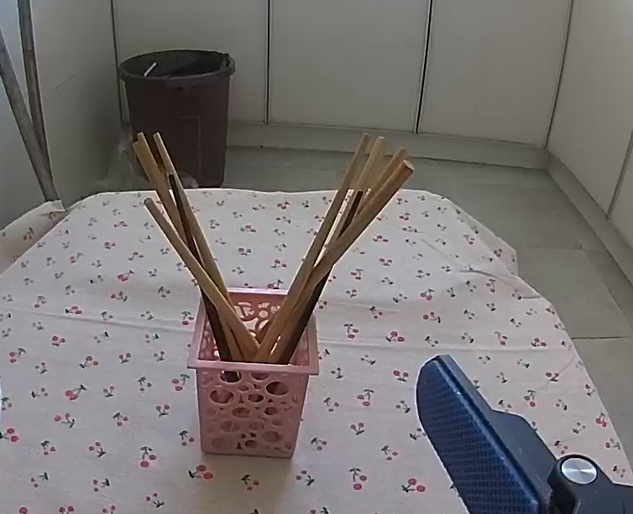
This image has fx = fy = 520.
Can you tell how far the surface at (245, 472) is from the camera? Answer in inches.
13.5 inches

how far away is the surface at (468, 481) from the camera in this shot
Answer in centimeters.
9.1 centimeters

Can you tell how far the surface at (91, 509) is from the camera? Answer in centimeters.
29.8 centimeters

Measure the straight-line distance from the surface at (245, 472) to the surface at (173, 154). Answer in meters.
0.868 meters

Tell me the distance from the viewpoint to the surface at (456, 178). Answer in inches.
53.5 inches

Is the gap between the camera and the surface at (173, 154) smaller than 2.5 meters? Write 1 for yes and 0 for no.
1

